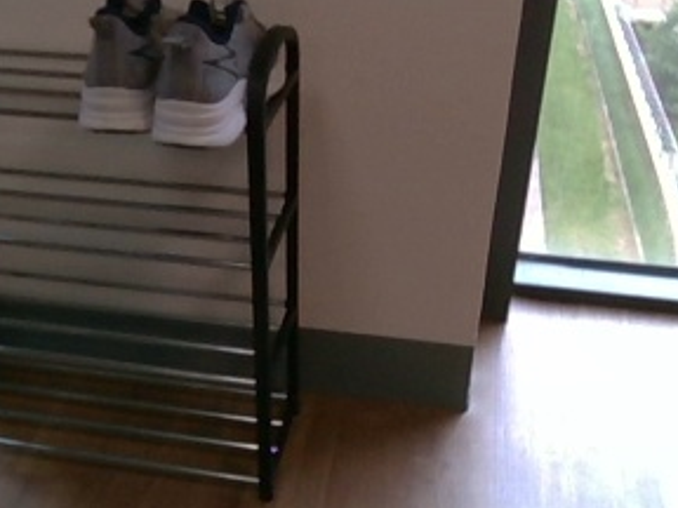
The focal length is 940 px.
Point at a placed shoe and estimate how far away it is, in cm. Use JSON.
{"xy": [125, 24], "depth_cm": 92.5}
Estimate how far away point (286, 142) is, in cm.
107.9
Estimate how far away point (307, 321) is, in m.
1.23
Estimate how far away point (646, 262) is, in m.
1.48
